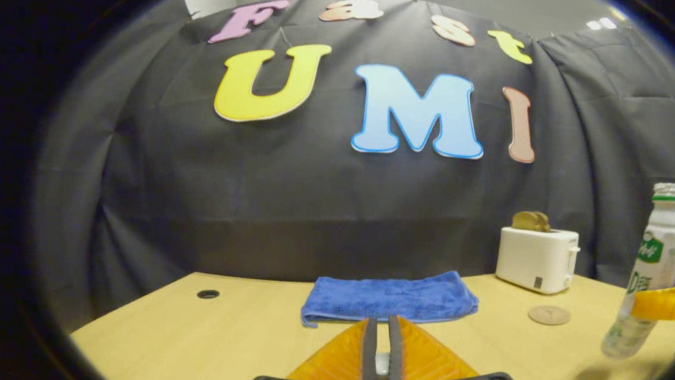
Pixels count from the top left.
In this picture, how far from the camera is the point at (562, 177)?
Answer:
54.7 cm
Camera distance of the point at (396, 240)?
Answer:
55.7 cm
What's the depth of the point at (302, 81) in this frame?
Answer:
61.7 cm
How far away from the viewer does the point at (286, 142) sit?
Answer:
59.6 cm
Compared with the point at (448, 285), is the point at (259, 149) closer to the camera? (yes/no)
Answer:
no
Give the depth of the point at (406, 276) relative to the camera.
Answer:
54.7 cm
